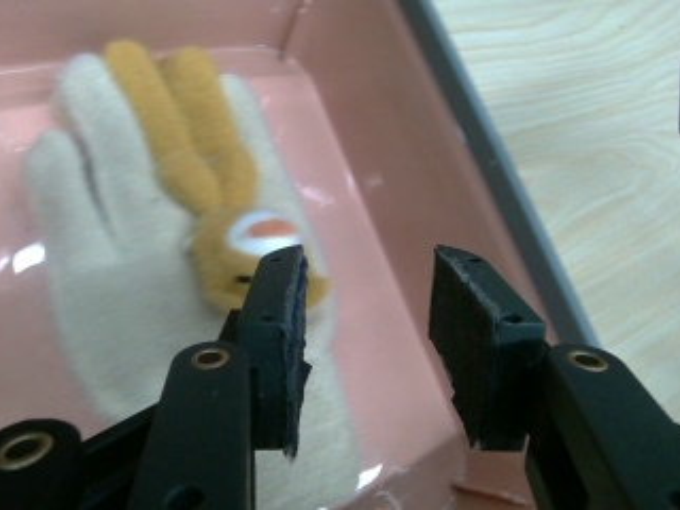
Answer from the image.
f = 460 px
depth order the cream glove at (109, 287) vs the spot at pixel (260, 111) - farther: spot at pixel (260, 111)
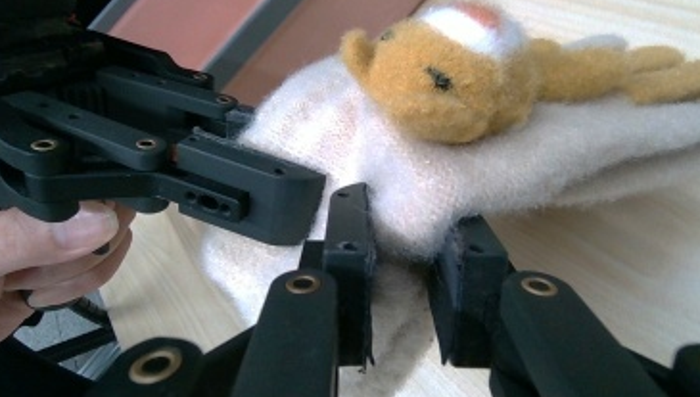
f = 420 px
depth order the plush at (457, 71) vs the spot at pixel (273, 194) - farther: spot at pixel (273, 194)
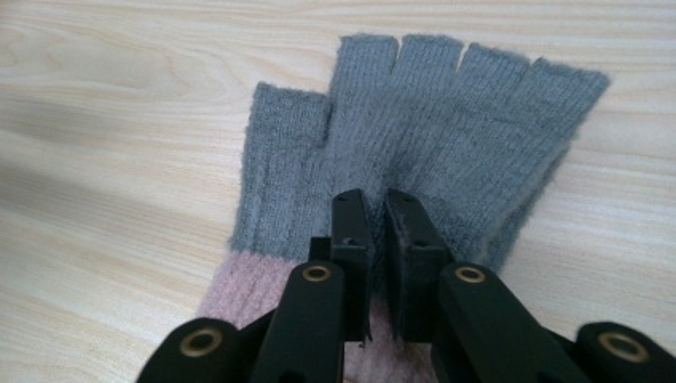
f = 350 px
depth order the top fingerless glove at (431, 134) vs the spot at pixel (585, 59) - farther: spot at pixel (585, 59)
